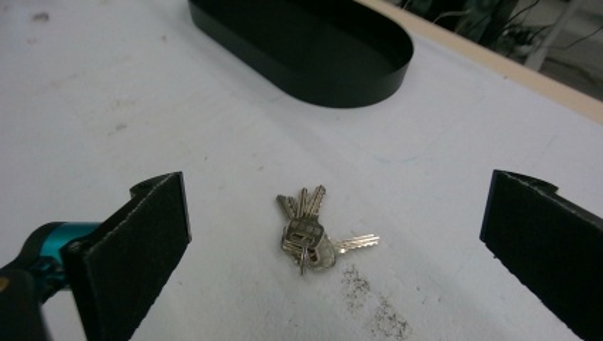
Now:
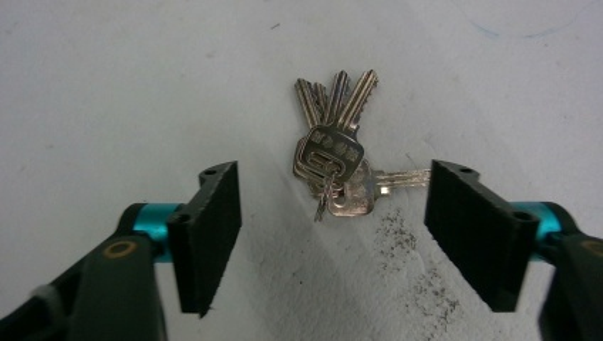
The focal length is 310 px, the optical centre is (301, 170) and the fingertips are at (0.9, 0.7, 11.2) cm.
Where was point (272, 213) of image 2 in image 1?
[270, 279]
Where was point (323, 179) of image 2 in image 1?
[301, 249]
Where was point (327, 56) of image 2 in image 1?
[294, 181]
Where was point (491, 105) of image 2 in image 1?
[395, 198]
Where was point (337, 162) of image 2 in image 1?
[308, 237]
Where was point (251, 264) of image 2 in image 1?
[258, 317]
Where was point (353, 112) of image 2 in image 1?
[314, 208]
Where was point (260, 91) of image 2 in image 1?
[254, 204]
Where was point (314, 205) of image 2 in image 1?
[297, 270]
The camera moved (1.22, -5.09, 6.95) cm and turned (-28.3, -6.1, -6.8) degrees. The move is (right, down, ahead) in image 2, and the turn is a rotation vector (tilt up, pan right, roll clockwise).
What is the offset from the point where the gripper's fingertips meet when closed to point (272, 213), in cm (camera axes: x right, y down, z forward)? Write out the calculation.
In image 1: (270, 279)
Lens distortion: small
With the camera's turn undone = (270, 279) rotated by (28.3, 6.1, 6.8) degrees = (301, 119)
Shift in y = 119 − 213 = -94 px
Pixels from centre = 119 − 170 = -51 px
Depth = (focal length × move down − pixels from centre × move ahead) / shift = (310 × (-5.09) − (-51) × 6.95) / (-94) = (-1577.9 − (-354.45)) / (-94) = -1223.45 / (-94) = 13.0 cm
Right of the camera = (x − centre x) × depth / focal length = (272 − 301) × 13.0 / 310 = -1.2 cm
Down from the camera = (y − centre y) × depth / focal length = (213 − 170) × 13.0 / 310 = 1.8 cm
From the fingertips = (right, down, depth) − fingertips = (-1.2, 1.8, 13.0) − (0.9, 0.7, 11.2) = (-2.1, 1.1, 1.8) cm
If I closed now, would that point be between the fingertips? maybe
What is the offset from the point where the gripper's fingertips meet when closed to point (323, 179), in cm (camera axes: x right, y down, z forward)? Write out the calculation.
In image 1: (301, 249)
Lens distortion: small
With the camera's turn undone = (301, 249) rotated by (28.3, 6.1, 6.8) degrees = (335, 94)
Shift in y = 94 − 179 = -85 px
Pixels from centre = 94 − 170 = -76 px
Depth = (focal length × move down − pixels from centre × move ahead) / shift = (310 × (-5.09) − (-76) × 6.95) / (-85) = (-1577.9 − (-528.2)) / (-85) = -1049.7 / (-85) = 12.3 cm
Right of the camera = (x − centre x) × depth / focal length = (323 − 301) × 12.3 / 310 = 0.9 cm
Down from the camera = (y − centre y) × depth / focal length = (179 − 170) × 12.3 / 310 = 0.4 cm
From the fingertips = (right, down, depth) − fingertips = (0.9, 0.4, 12.3) − (0.9, 0.7, 11.2) = (0.0, -0.3, 1.1) cm
If I closed now, would that point be between the fingertips? maybe
